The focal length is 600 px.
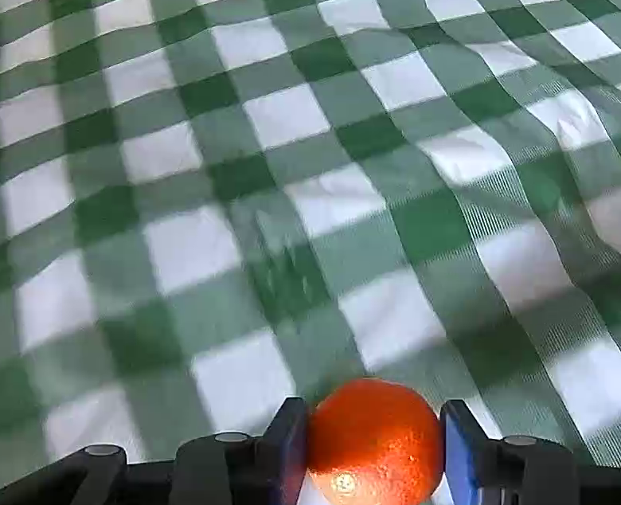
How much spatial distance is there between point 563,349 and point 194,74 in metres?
0.213

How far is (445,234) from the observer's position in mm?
231

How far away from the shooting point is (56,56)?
11.70 inches

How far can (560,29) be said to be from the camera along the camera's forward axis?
301 millimetres

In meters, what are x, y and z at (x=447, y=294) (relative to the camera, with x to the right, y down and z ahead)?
(0.051, 0.016, 0.220)

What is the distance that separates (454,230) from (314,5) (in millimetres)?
159

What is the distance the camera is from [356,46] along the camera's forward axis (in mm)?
291

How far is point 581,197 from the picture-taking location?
23.7cm

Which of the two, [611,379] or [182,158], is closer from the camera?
[611,379]

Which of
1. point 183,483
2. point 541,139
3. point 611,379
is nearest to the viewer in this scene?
point 183,483

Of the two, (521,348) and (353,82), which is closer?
(521,348)

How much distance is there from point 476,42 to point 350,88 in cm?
7.8

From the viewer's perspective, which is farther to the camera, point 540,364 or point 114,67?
point 114,67

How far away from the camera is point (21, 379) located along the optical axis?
8.01 inches

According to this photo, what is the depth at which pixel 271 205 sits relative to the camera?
0.240 metres

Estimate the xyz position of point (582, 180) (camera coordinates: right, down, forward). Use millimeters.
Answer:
(119, -33, 241)

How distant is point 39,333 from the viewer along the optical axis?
21.3 cm

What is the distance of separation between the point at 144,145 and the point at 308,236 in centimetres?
9.1

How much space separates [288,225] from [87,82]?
0.143 metres

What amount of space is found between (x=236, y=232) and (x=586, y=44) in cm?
22.2

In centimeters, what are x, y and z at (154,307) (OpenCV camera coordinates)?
(-5.9, 2.0, 21.7)

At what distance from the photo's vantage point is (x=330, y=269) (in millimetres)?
225

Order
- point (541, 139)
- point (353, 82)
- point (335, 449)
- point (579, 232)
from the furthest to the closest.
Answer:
point (353, 82) → point (541, 139) → point (579, 232) → point (335, 449)
